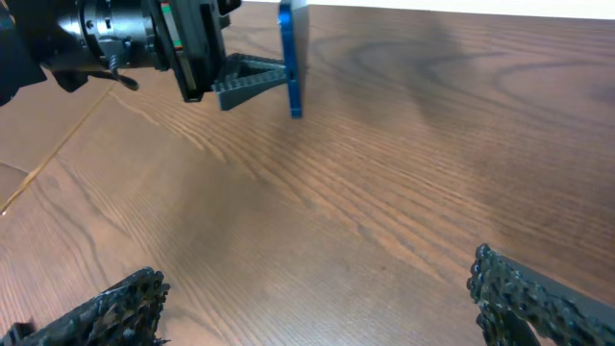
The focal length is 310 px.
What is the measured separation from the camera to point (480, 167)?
0.329 meters

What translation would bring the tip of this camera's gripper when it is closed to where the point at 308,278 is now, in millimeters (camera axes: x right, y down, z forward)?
(5, 84, 254)

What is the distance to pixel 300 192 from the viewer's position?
0.406 meters

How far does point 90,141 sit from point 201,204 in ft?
1.341

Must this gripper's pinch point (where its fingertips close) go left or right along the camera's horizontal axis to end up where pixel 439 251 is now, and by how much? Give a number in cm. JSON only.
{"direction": "right", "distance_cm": 13.4}

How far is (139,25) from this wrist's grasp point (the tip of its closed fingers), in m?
0.211

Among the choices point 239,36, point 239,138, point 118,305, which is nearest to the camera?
point 118,305

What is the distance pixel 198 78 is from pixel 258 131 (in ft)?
0.780

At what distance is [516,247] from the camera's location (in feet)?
0.930

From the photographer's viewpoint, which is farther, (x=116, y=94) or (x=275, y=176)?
(x=116, y=94)

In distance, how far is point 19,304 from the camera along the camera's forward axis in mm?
525

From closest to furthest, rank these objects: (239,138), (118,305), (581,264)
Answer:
(118,305)
(581,264)
(239,138)

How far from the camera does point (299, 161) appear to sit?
43.0 cm

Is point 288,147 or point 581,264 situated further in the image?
point 288,147

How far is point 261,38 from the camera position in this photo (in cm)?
61.2

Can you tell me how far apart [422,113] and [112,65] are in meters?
0.329

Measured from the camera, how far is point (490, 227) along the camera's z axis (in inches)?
11.80

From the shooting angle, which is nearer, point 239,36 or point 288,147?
point 288,147

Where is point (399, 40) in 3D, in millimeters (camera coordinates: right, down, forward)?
(140, -194, 461)

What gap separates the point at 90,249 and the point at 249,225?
0.311 m

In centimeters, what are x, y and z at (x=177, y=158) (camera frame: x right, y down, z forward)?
(-22.2, -2.3, 54.1)

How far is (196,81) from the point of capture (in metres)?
0.249

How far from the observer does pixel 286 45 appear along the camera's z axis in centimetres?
17.9

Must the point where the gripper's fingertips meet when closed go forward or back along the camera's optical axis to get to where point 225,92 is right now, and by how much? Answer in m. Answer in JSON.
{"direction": "forward", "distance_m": 0.155}

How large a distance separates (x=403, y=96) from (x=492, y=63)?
0.112 meters

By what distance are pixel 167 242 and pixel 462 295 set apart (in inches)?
15.26

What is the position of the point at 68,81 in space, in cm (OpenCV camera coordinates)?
(-18.5, -7.1, 24.2)
